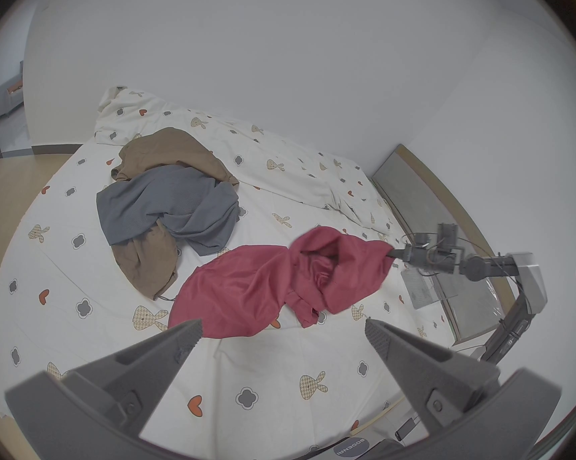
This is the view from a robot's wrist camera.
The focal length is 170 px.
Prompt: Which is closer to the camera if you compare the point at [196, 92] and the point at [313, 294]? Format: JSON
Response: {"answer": "point at [313, 294]"}

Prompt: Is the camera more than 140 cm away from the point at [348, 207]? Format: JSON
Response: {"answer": false}

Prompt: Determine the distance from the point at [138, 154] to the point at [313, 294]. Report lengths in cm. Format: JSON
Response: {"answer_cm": 60.0}

